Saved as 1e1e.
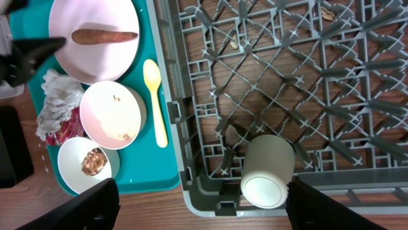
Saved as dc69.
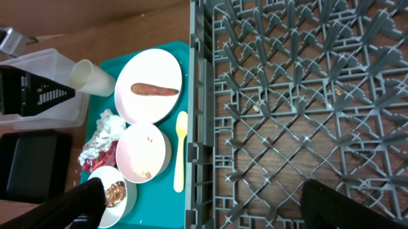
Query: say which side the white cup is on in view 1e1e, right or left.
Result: right
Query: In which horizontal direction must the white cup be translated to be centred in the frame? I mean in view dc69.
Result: right
